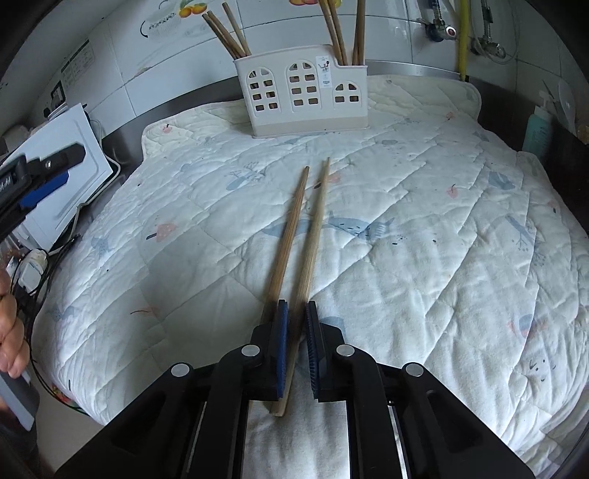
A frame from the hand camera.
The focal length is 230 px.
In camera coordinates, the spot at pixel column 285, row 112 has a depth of 30.0 cm.
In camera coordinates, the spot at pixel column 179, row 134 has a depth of 41.5 cm.
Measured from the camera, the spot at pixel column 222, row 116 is 39.4 cm away.
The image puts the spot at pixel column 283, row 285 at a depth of 14.3 cm.
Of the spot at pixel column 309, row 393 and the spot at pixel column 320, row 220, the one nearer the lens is the spot at pixel column 309, row 393.
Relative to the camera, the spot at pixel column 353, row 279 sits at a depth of 13.7 cm.
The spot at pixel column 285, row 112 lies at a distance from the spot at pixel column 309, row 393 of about 34.8 cm.
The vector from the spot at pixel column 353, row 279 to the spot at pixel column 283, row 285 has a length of 4.4 cm.
